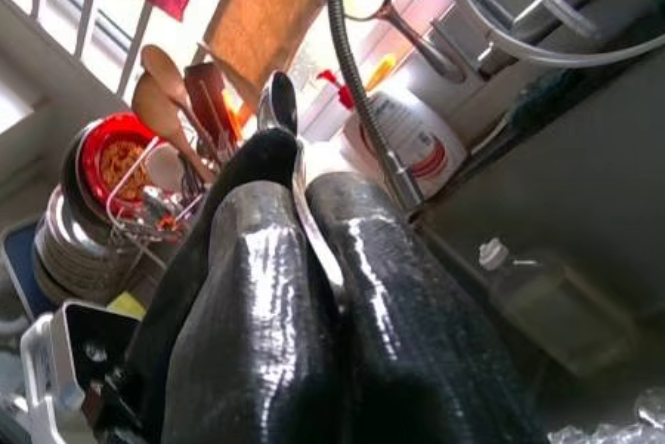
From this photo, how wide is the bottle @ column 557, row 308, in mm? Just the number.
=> 75
